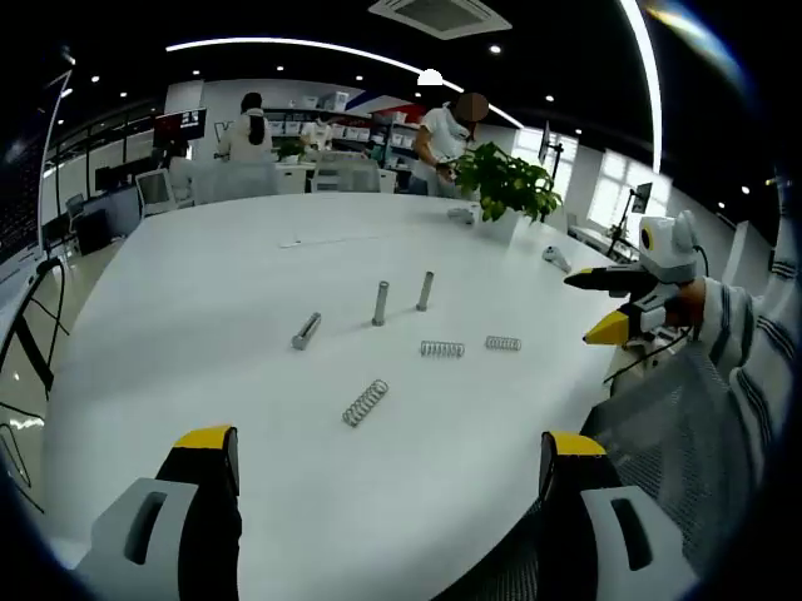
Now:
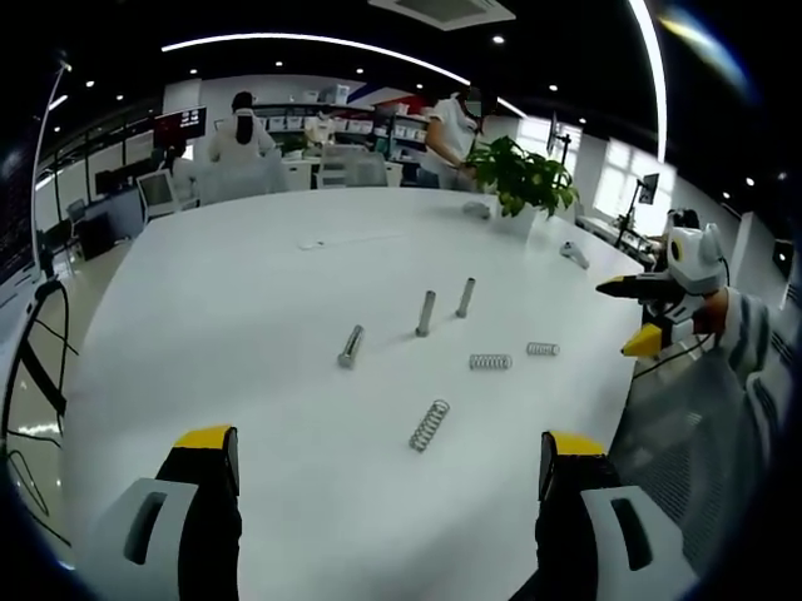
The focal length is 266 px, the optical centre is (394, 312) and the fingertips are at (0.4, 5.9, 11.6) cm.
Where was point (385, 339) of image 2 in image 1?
[342, 327]
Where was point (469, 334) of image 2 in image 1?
[426, 325]
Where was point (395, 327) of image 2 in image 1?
[354, 318]
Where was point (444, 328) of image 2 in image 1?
[401, 319]
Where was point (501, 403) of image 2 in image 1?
[448, 389]
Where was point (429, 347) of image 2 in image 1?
[382, 335]
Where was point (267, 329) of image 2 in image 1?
[236, 315]
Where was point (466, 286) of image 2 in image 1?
[425, 279]
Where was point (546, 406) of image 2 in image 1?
[499, 396]
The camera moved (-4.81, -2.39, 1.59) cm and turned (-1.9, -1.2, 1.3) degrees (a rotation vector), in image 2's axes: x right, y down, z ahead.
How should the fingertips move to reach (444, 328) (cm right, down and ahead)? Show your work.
In image 1: (401, 319)
Lens distortion: small
Without the rotation = (401, 319) rotated by (1.9, 1.2, -1.3) degrees = (407, 310)
Disparity in x = 407 - 444 = -37 px
Pixels from centre = 407 - 394 = 13 px
Depth = (focal length * move right - pixels from centre * move ahead) / disparity = (266 * (-4.81) - 13 * 1.59) / (-37) = (-1279.46 - 20.67) / (-37) = -1300.13 / (-37) = 35.1 cm
Right of the camera = (x - centre x) * depth / focal length = (444 - 394) * 35.1 / 266 = 6.6 cm
Down from the camera = (y - centre y) * depth / focal length = (328 - 312) * 35.1 / 266 = 2.1 cm
Offset = (right, down, depth) - fingertips = (6.6, 2.1, 35.1) - (0.4, 5.9, 11.6) = (6.2, -3.8, 23.5) cm
Between the fingers? no
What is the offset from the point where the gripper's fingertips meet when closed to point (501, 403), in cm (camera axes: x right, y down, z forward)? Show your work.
In image 1: (448, 389)
Lens distortion: too large to triangulate
Depth ~ 25.0 cm
Right of the camera ~ 11.3 cm
Down from the camera ~ 9.5 cm
Offset = (right, down, depth) - fingertips = (11.3, 9.5, 25.0) - (0.4, 5.9, 11.6) = (10.9, 3.6, 13.4) cm
Between the fingers? no
